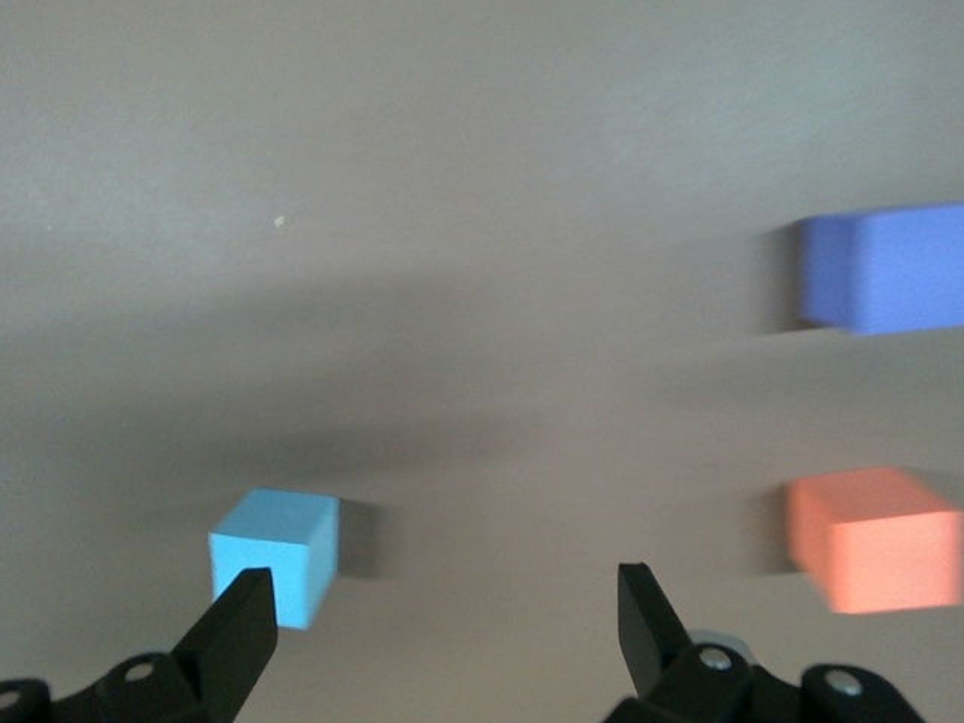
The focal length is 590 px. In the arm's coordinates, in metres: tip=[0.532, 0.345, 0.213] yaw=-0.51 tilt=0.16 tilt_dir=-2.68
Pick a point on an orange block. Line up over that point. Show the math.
Orange block: pixel (875, 538)
Where the gripper would land: (494, 378)
Error right in the image ≈ 0.214 m
Error up in the image ≈ -0.075 m
Image right, in the arm's axes = (cos(yaw), sin(yaw)) = (cos(-0.51), sin(-0.51)) = (0.873, -0.488)
Image up, in the arm's axes = (-sin(yaw), cos(yaw)) = (0.488, 0.873)
Move = error right × image right + error up × image up = 0.214 × (0.873, -0.488) + (-0.075) × (0.488, 0.873) = (0.150, -0.170) m
New position = tip + move = (0.532, 0.345) + (0.150, -0.170) = (0.682, 0.175) m
Length of the move = √(0.150² + (-0.170)²) = 0.227 m
Lined up before moving (within 0.02 m)? 0.227 ≥ 0.02, so no
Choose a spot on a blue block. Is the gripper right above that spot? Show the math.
Blue block: pixel (277, 553)
Where the gripper would land: (494, 378)
Error right in the image ≈ -0.121 m
Error up in the image ≈ -0.086 m
Image right, in the arm's axes = (cos(yaw), sin(yaw)) = (cos(-0.51), sin(-0.51)) = (0.873, -0.488)
Image up, in the arm's axes = (-sin(yaw), cos(yaw)) = (0.488, 0.873)
Move = error right × image right + error up × image up = -0.121 × (0.873, -0.488) + (-0.086) × (0.488, 0.873) = (-0.148, -0.016) m
New position = tip + move = (0.532, 0.345) + (-0.148, -0.016) = (0.384, 0.329) m
Length of the move = √((-0.148)² + (-0.016)²) = 0.149 m
Lined up (within 0.02 m)? 0.149 ≥ 0.02, so no
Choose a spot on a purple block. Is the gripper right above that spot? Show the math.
Purple block: pixel (884, 268)
Where the gripper would land: (494, 378)
Error right in the image ≈ 0.193 m
Error up in the image ≈ 0.073 m
Image right, in the arm's axes = (cos(yaw), sin(yaw)) = (cos(-0.51), sin(-0.51)) = (0.873, -0.488)
Image up, in the arm's axes = (-sin(yaw), cos(yaw)) = (0.488, 0.873)
Move = error right × image right + error up × image up = 0.193 × (0.873, -0.488) + 0.073 × (0.488, 0.873) = (0.204, -0.030) m
New position = tip + move = (0.532, 0.345) + (0.204, -0.030) = (0.736, 0.315) m
Length of the move = √(0.204² + (-0.030)²) = 0.206 m
Lined up (within 0.02 m)? 0.206 ≥ 0.02, so no
